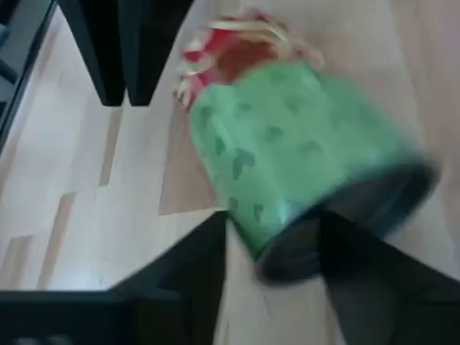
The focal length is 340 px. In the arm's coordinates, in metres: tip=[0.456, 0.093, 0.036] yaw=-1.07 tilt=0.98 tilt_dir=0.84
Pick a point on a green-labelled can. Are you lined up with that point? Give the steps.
Green-labelled can: at (305, 153)
Going straight down, the gripper lands at: (273, 225)
Offset right in the image: about 0.018 m
Offset up in the image: about 0.010 m
Image right, in the arm's axes = (cos(yaw), sin(yaw)) = (cos(-1.07), sin(-1.07)) = (0.480, -0.877)
Image up, in the arm's axes = (-sin(yaw), cos(yaw)) = (0.877, 0.480)
Move = offset right * image right + offset up * image up = 0.018 * (0.480, -0.877) + 0.010 * (0.877, 0.480) = (0.017, -0.011) m
Target = tip + move = (0.456, 0.093) + (0.017, -0.011) = (0.473, 0.082) m
Length of the move = sqrt(0.017^2 + (-0.011)^2) = 0.02025 m
Lined up (within 0.02 m)? 0.02025 >= 0.02, so no
